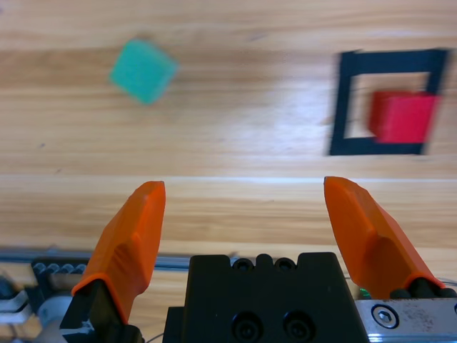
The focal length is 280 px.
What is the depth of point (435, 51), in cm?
25.2
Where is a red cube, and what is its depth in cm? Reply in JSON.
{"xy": [400, 116], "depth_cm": 24.2}
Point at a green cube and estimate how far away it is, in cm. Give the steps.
Pixel: (143, 71)
Edges: (120, 55), (165, 86)
Apparent span = √((165 − 120)² + (86 − 55)²) = 55 px
Real span ≈ 4.5 cm
Depth = focal length × real span / apparent span = 280 × 4.5 / 55 = 22.9 cm
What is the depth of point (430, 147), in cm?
28.8
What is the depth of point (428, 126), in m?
0.245
